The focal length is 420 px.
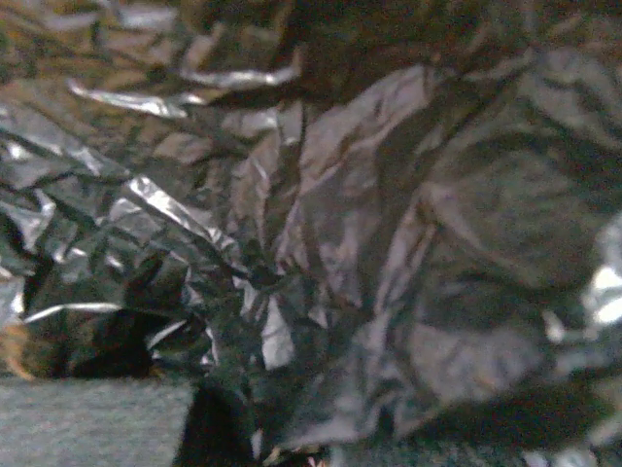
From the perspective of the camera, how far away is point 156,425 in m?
0.033

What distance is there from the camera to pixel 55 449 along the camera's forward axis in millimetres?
31

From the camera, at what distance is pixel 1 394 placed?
3.6cm

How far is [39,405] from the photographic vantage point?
0.113 ft

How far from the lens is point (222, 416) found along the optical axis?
42mm

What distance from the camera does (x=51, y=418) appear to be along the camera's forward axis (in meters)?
0.033

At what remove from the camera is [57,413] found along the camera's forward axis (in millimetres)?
34

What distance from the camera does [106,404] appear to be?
1.36 inches
